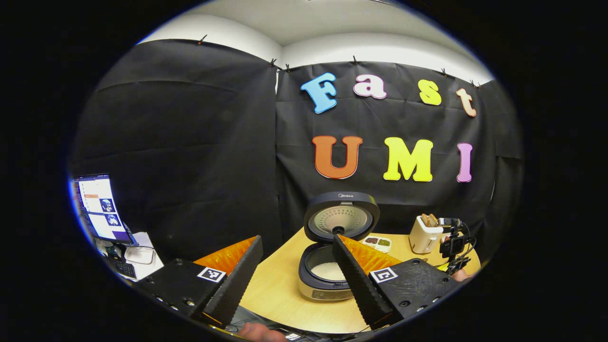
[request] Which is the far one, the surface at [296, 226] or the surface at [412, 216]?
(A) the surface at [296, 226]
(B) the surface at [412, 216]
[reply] A
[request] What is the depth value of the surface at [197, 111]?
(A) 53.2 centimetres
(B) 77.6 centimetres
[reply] A
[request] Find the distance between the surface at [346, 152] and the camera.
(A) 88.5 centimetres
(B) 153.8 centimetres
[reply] A
